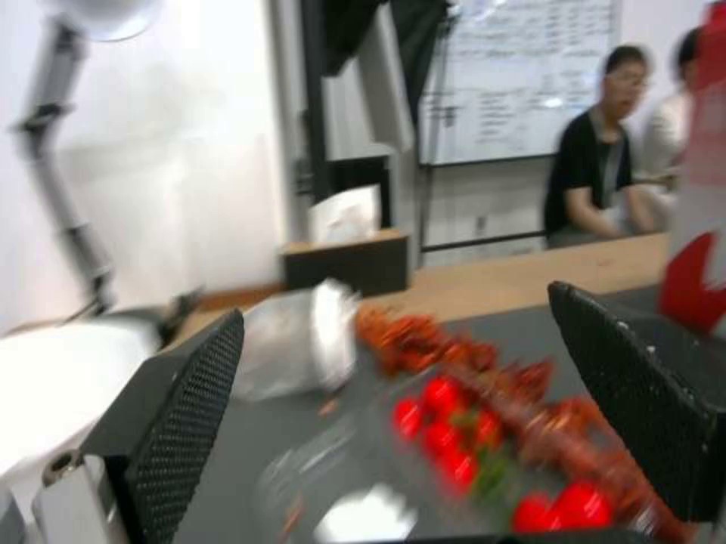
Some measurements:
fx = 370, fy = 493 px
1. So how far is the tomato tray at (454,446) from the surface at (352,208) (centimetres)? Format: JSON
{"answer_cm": 43.2}
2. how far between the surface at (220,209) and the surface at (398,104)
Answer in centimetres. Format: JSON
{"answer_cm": 72.3}
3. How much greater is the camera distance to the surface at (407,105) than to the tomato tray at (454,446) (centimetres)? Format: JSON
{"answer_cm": 95.1}
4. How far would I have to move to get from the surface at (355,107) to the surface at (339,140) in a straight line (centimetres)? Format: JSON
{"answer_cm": 20.9}
